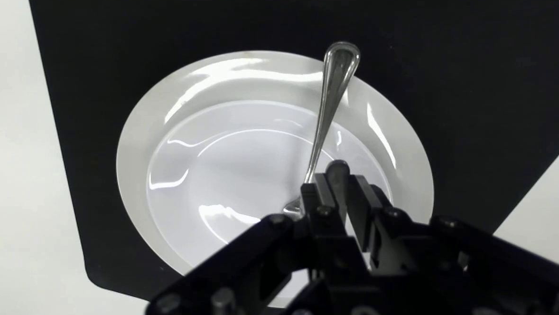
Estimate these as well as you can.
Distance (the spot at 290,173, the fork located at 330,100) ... 8 cm
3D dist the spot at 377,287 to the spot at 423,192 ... 17 cm
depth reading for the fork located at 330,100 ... 21 cm
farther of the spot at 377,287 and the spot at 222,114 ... The spot at 222,114
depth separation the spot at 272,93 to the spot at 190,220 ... 7 cm
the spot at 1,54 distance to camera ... 27 cm
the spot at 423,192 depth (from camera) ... 24 cm
